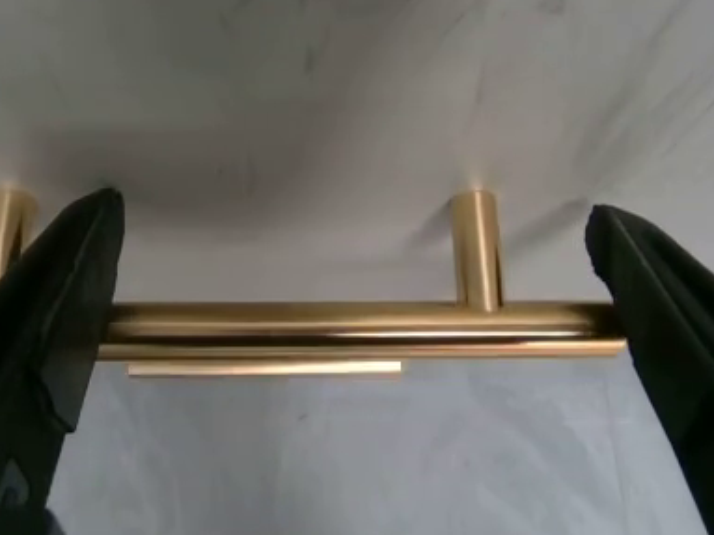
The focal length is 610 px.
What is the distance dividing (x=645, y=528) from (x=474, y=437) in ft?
0.450

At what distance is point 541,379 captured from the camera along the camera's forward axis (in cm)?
47.6

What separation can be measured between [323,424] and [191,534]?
11.9 cm

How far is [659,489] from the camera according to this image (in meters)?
0.469

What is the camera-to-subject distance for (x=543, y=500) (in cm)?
45.9

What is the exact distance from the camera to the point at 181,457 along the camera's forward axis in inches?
17.26

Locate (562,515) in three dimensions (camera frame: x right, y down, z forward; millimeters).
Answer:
(147, 178, 458)

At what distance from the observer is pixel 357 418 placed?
17.96 inches

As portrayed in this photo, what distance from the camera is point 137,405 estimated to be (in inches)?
17.31

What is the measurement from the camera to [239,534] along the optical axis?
432 millimetres

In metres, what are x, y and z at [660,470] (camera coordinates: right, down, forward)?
(0.224, 0.150, 0.473)

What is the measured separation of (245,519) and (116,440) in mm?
108

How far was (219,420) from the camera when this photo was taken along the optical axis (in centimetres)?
44.5

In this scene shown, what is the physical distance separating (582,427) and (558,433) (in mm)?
19
